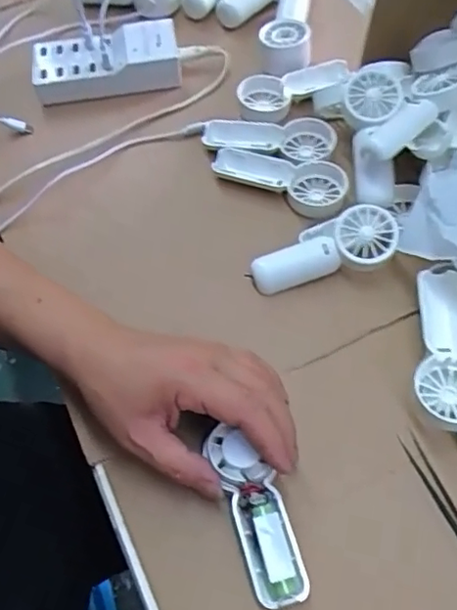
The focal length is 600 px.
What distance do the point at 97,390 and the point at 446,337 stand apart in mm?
230

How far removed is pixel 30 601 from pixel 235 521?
0.151 m

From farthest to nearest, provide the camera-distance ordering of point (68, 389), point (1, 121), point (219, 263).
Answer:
1. point (1, 121)
2. point (219, 263)
3. point (68, 389)

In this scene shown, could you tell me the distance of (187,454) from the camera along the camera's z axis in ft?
1.184

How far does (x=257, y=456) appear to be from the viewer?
0.364 meters

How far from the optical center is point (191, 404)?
35.2cm

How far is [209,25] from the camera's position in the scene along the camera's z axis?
2.026 ft

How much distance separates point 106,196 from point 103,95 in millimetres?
125

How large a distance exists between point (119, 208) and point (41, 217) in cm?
6.6

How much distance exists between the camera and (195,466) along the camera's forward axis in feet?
1.177

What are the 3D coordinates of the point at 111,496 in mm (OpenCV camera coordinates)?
(-77, 125, 392)

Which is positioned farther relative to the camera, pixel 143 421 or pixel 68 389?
pixel 68 389

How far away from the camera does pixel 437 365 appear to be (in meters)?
0.397

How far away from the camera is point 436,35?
0.512m

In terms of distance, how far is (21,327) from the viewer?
38.9cm

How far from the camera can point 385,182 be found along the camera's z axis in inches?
18.35

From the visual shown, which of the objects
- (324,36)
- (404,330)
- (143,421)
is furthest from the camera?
(324,36)

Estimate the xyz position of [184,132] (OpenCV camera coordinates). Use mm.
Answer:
(-39, -152, 531)

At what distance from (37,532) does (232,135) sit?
349 mm

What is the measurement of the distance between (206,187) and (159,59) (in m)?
0.142

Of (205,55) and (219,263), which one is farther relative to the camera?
(205,55)

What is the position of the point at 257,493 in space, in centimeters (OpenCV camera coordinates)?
(1.8, 11.3, 36.0)

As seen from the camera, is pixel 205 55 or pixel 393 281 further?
pixel 205 55
